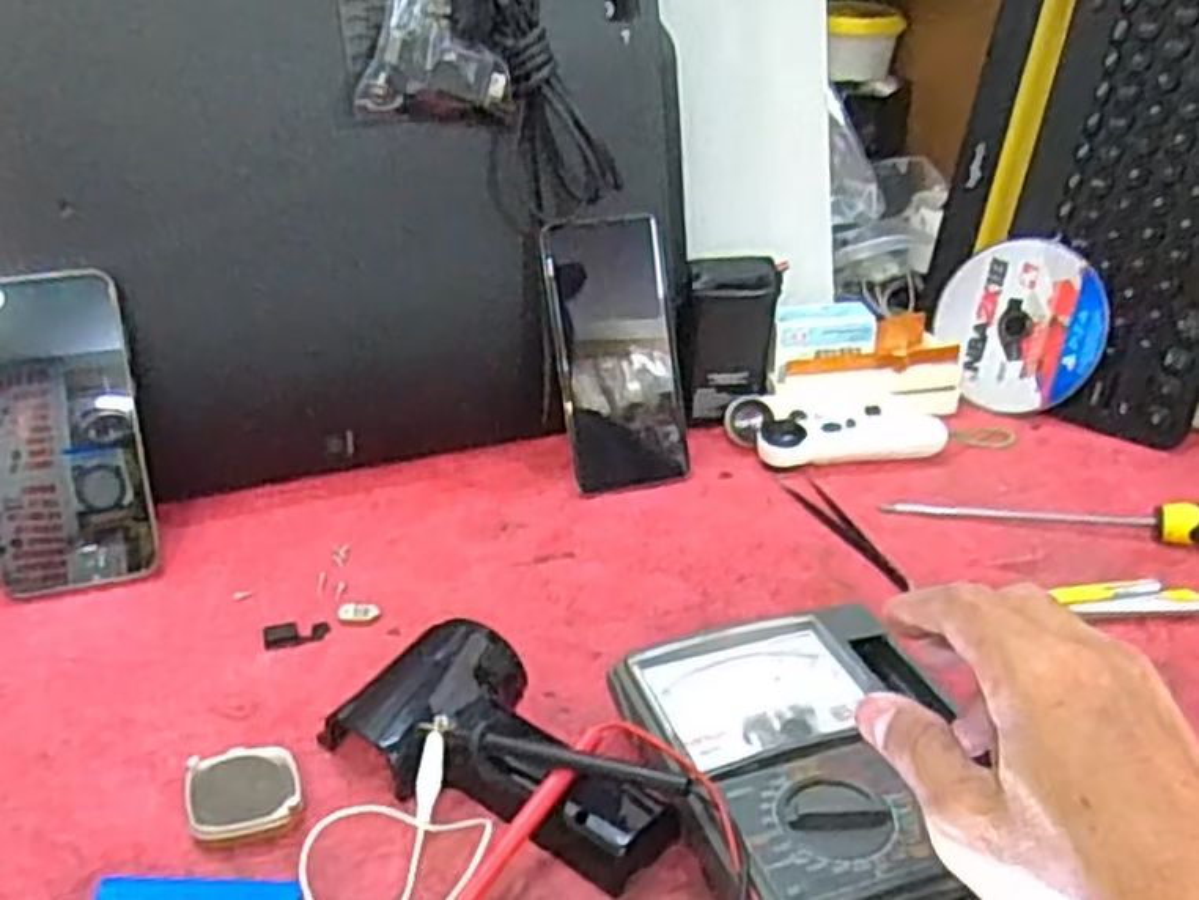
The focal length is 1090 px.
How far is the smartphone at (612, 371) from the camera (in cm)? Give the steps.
Edge pixels: (596, 218), (633, 488)
Actual span across the line of sight ≈ 16.4 cm
Span in pixels = √((633 - 596)² + (488 - 218)²) = 273 px
Depth = focal length × actual span / span in pixels = 1090 × 16.4 / 273 = 65.5 cm
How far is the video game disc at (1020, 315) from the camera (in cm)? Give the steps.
Edge pixels: (932, 324), (1110, 324)
Actual span across the line of sight ≈ 11.9 cm
Span in pixels = 1110 - 932 = 178 px
Depth = focal length × actual span / span in pixels = 1090 × 11.9 / 178 = 72.9 cm
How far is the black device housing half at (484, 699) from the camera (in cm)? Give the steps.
Edge pixels: (386, 664), (617, 896)
Actual span across the line of sight ≈ 13.4 cm
Span in pixels = √((617 - 386)² + (896 - 664)²) = 327 px
Depth = focal length × actual span / span in pixels = 1090 × 13.4 / 327 = 44.7 cm
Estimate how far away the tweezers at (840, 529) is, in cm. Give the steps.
Edge pixels: (787, 483), (909, 589)
Actual span across the line of sight ≈ 9.0 cm
Span in pixels = √((909 - 787)² + (589 - 483)²) = 162 px
Depth = focal length × actual span / span in pixels = 1090 × 9.0 / 162 = 60.6 cm
